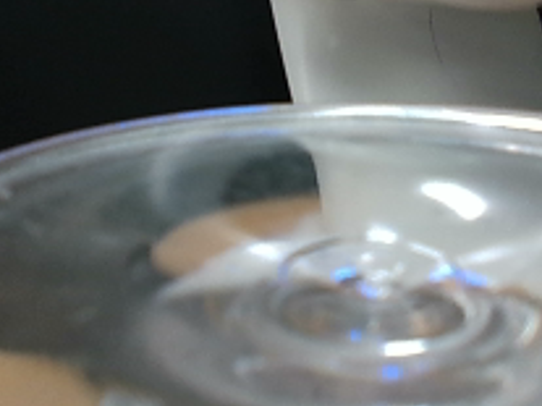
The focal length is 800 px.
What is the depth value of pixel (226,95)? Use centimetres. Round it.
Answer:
Approximately 56 centimetres.
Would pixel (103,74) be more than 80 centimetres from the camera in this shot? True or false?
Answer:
False.
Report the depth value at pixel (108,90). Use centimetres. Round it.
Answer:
The camera is 55 centimetres from pixel (108,90).
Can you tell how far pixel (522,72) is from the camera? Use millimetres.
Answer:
Close to 304 millimetres.
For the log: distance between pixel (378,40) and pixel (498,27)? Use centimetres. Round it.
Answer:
About 5 centimetres, straight-line.
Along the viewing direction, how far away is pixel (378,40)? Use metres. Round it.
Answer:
Close to 0.29 metres.
